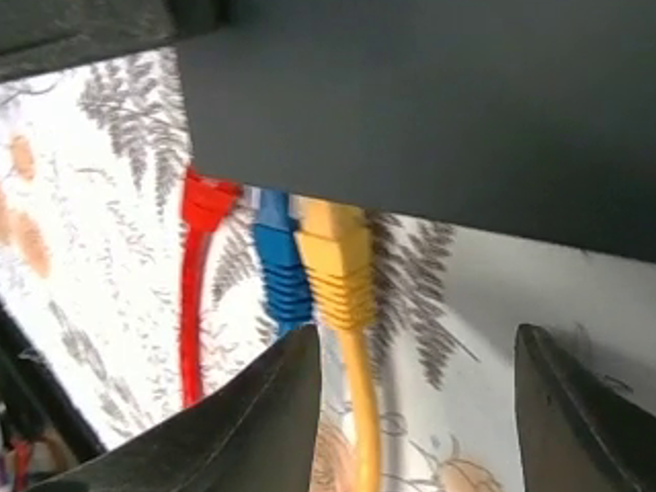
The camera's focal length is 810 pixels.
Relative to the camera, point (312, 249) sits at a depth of 17 cm.
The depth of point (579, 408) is 10 cm.
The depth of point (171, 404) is 28 cm.
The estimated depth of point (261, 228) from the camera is 17 cm.
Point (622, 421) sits 9 cm from the camera.
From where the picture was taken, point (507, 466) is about 17 cm away.
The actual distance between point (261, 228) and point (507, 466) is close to 7 cm.
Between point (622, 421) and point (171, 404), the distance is 21 cm.
